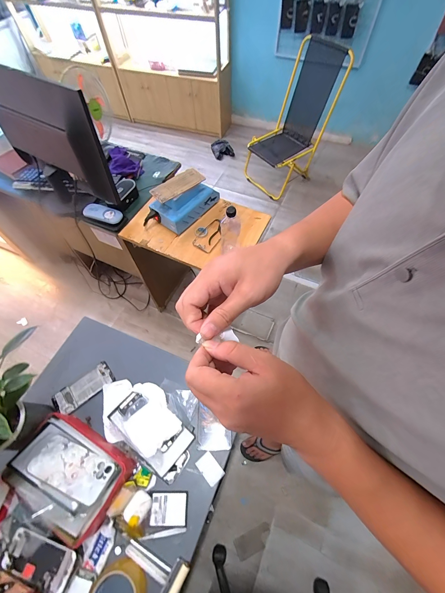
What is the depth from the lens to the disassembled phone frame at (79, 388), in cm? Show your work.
Opposite edges: (56, 409), (110, 368)
Physical size across the line of sight: about 18.1 cm
Size in pixels = sqrt((110 - 56)^2 + (409 - 368)^2) = 68 px
Focal length: about 260 px
Depth = focal length * physical size / size in pixels = 260 * 18.1 / 68 = 69.2 cm
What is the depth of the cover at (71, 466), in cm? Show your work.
Opposite edges: (40, 450), (107, 486)
Physical size across the line of sight: about 15.6 cm
Size in pixels = sqrt((107 - 40)^2 + (486 - 450)^2) = 76 px
Depth = focal length * physical size / size in pixels = 260 * 15.6 / 76 = 53.4 cm
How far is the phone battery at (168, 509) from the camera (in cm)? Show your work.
Opposite edges: (150, 509), (187, 509)
Physical size across the line of sight: about 7.8 cm
Size in pixels = 187 - 150 = 37 px
Depth = focal length * physical size / size in pixels = 260 * 7.8 / 37 = 54.8 cm
